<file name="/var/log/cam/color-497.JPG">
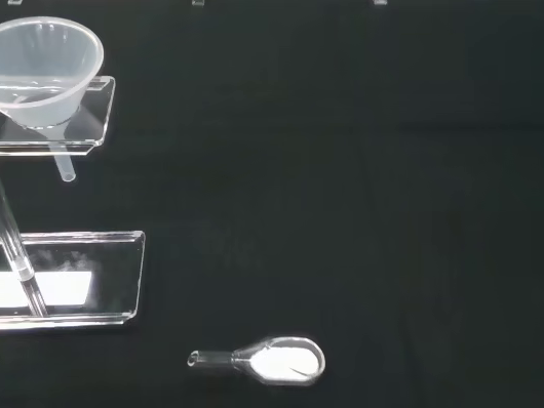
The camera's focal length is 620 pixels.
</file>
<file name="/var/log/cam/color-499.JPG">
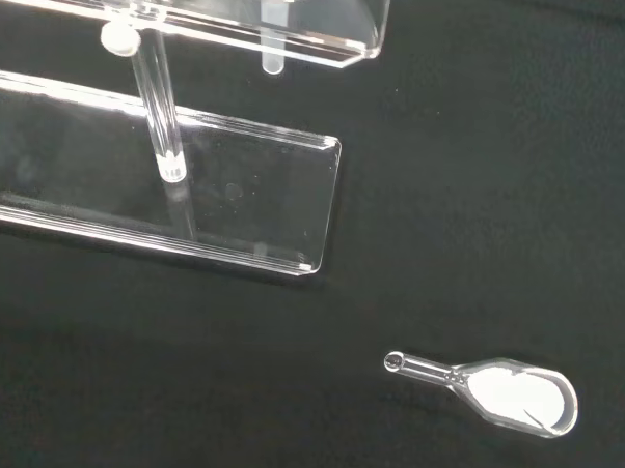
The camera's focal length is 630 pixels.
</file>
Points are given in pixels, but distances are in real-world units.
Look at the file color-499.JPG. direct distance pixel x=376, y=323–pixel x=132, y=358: 14 centimetres
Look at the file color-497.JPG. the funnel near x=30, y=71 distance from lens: 43 centimetres
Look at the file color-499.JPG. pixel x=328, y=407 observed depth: 35 centimetres
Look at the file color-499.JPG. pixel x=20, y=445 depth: 32 centimetres
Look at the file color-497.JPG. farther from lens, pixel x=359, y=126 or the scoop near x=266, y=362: Pixel x=359, y=126
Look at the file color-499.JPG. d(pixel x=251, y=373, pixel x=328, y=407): 5 centimetres
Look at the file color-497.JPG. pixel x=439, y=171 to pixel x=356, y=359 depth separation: 16 centimetres
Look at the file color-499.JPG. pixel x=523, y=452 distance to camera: 35 centimetres
